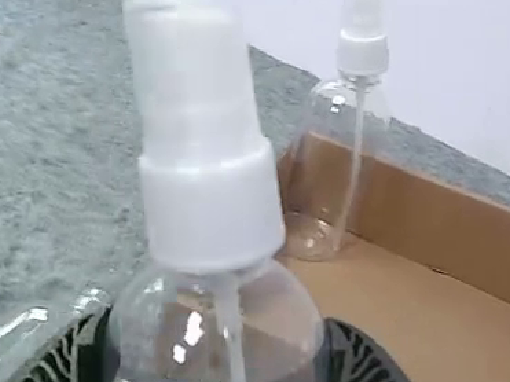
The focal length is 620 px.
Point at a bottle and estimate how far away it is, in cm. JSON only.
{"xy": [348, 113], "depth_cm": 30.9}
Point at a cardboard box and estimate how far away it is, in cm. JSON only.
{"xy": [473, 291], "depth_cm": 34.7}
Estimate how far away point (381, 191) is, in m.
0.348
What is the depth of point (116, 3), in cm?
60.3
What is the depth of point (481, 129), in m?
0.470
